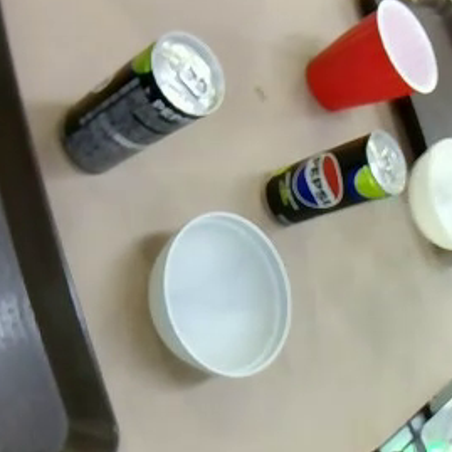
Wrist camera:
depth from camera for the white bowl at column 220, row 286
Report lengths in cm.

47.0

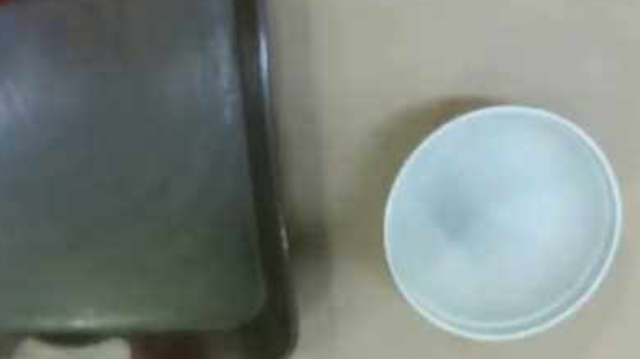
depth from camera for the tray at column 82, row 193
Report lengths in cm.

28.4

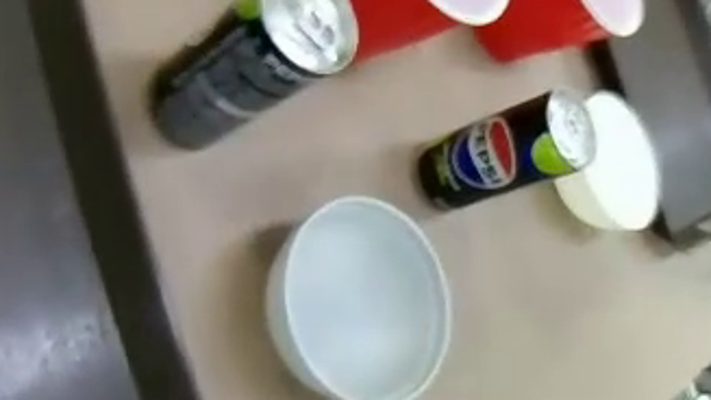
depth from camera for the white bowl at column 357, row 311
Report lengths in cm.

46.1

